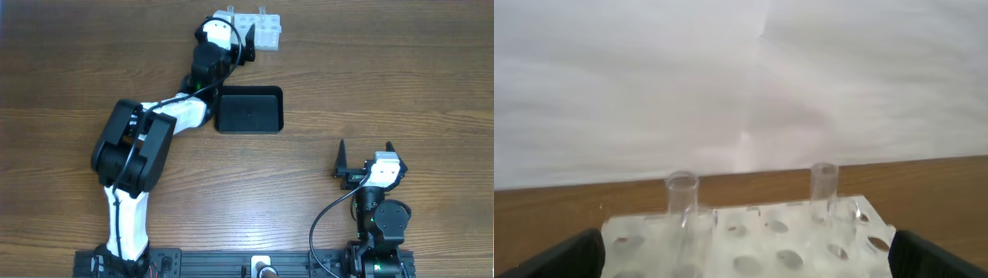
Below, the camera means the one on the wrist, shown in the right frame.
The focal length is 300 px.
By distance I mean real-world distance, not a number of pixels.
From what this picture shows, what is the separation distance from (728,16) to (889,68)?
8.17 inches

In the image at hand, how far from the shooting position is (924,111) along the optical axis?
406 millimetres

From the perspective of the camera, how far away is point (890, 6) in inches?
11.95

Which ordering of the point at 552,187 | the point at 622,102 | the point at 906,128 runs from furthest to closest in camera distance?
the point at 906,128
the point at 552,187
the point at 622,102

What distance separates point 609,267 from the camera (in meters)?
0.152

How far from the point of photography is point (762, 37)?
0.286 meters

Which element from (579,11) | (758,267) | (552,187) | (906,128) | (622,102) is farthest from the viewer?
(906,128)

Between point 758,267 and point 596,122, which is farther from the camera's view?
point 596,122

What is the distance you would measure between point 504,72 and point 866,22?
342mm

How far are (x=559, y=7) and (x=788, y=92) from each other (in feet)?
0.739

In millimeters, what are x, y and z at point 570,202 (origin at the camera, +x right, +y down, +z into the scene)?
(-173, 65, 298)

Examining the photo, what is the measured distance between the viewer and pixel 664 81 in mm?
285

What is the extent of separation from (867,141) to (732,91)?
8.56 inches

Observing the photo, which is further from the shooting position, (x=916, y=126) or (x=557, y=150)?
(x=916, y=126)

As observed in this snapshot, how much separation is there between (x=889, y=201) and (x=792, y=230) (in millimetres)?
237

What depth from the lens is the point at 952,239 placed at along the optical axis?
32.2 centimetres

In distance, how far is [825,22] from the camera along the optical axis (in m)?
0.296

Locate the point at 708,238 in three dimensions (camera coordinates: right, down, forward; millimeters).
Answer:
(-19, 59, 173)

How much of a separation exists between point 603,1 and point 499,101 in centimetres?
12.8

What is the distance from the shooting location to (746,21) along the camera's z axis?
0.899ft

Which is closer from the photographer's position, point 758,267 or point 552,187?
point 758,267

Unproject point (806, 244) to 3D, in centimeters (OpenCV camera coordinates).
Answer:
(4.0, 6.5, 18.2)

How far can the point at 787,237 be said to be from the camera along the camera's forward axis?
0.598ft
